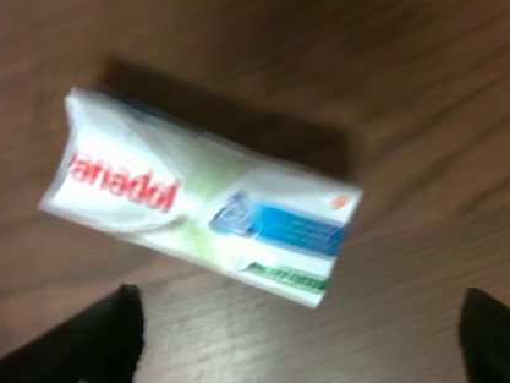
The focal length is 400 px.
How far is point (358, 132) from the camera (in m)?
0.180
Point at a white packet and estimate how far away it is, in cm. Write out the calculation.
Position in the image: (155, 182)
Endpoints: (66, 149), (338, 249)
Apparent size = √((338 - 66)² + (249 - 149)²) = 290 px
Physical size ≈ 11.1 cm
Distance = focal length × physical size / apparent size = 400 × 11.1 / 290 = 15.3 cm
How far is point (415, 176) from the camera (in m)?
0.182
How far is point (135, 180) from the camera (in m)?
0.149
